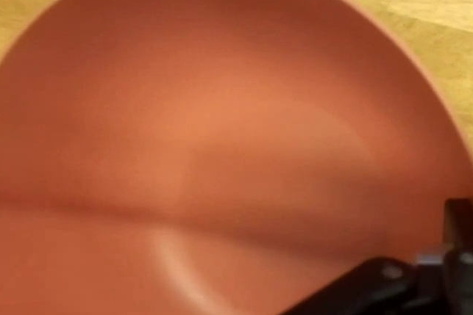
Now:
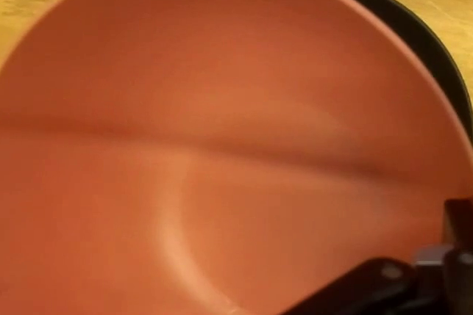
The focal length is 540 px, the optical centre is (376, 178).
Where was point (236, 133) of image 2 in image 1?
out of view
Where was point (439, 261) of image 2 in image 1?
on the gripper
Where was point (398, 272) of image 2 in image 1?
on the gripper
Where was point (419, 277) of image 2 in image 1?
on the gripper
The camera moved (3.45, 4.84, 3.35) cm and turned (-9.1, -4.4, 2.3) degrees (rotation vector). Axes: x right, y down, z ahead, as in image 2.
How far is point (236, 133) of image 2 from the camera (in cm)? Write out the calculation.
In image 1: out of view, so can't triangulate
Estimated depth ≈ 21.5 cm
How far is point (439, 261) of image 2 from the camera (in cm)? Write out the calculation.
In image 1: it moves with the camera, so can't triangulate
Estimated depth ≈ 13.5 cm
